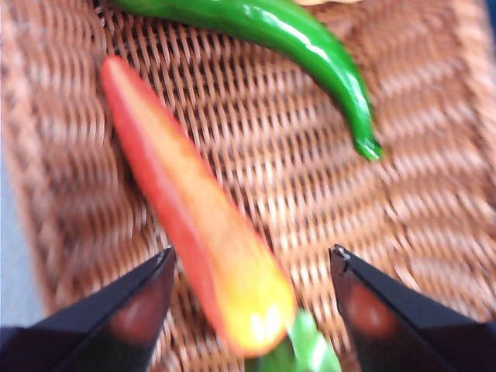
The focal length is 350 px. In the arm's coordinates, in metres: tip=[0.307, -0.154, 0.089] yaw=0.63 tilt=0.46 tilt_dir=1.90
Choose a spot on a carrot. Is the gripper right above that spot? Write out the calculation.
Carrot: pixel (194, 218)
Where the gripper would land: (248, 262)
Error right in the picture ≈ -0.022 m
Error up in the picture ≈ 0.019 m
Picture right, in the arm's axes = (cos(yaw), sin(yaw)) = (cos(0.63), sin(0.63)) = (0.808, 0.589)
Picture up, in the arm's axes = (-sin(yaw), cos(yaw)) = (-0.589, 0.808)
Move = error right × picture right + error up × picture up = -0.022 × (0.808, 0.589) + 0.019 × (-0.589, 0.808) = (-0.029, 0.002) m
Target = tip + move = (0.307, -0.154) + (-0.029, 0.002) = (0.278, -0.152) m
Distance to move = √((-0.029)² + 0.002²) = 0.029 m
Lined up (within 0.02 m)? 0.029 ≥ 0.02, so no
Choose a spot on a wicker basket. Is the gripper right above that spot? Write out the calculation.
Wicker basket: pixel (434, 155)
Where the gripper would land: (248, 262)
Error right in the picture ≈ 0.095 m
Error up in the picture ≈ 0.048 m
Picture right, in the arm's axes = (cos(yaw), sin(yaw)) = (cos(0.63), sin(0.63)) = (0.808, 0.589)
Picture up, in the arm's axes = (-sin(yaw), cos(yaw)) = (-0.589, 0.808)
Move = error right × picture right + error up × picture up = 0.095 × (0.808, 0.589) + 0.048 × (-0.589, 0.808) = (0.048, 0.095) m
Target = tip + move = (0.307, -0.154) + (0.048, 0.095) = (0.355, -0.059) m
Distance to move = √(0.048² + 0.095²) = 0.106 m
Lined up (within 0.02 m)? 0.106 ≥ 0.02, so no
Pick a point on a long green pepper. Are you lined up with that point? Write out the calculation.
Long green pepper: pixel (294, 39)
Where the gripper would land: (248, 262)
Error right in the picture ≈ 0.027 m
Error up in the picture ≈ 0.108 m
Picture right, in the arm's axes = (cos(yaw), sin(yaw)) = (cos(0.63), sin(0.63)) = (0.808, 0.589)
Picture up, in the arm's axes = (-sin(yaw), cos(yaw)) = (-0.589, 0.808)
Move = error right × picture right + error up × picture up = 0.027 × (0.808, 0.589) + 0.108 × (-0.589, 0.808) = (-0.042, 0.103) m
Target = tip + move = (0.307, -0.154) + (-0.042, 0.103) = (0.265, -0.051) m
Distance to move = √((-0.042)² + 0.103²) = 0.111 m
Lined up (within 0.02 m)? 0.111 ≥ 0.02, so no
